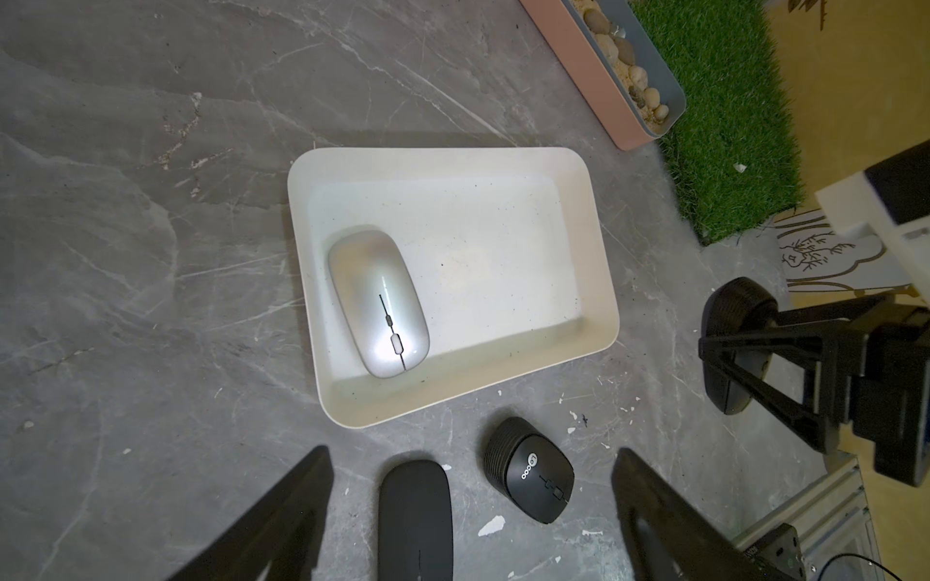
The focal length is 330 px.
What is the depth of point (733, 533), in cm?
39.7
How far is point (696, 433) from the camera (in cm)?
39.3
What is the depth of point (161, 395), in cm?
21.4
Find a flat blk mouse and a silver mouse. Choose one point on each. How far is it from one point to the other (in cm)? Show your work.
Flat blk mouse: pixel (415, 519), depth: about 24.4 cm
Silver mouse: pixel (376, 301), depth: about 24.9 cm
Difference in the image plane: about 15.6 cm
Depth difference = 24.9 - 24.4 = 0.5 cm
Total distance = sqrt(difference in the image plane^2 + depth difference^2) = sqrt(15.6^2 + 0.5^2) = 15.6 cm
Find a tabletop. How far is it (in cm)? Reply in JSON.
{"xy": [127, 252], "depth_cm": 21.7}
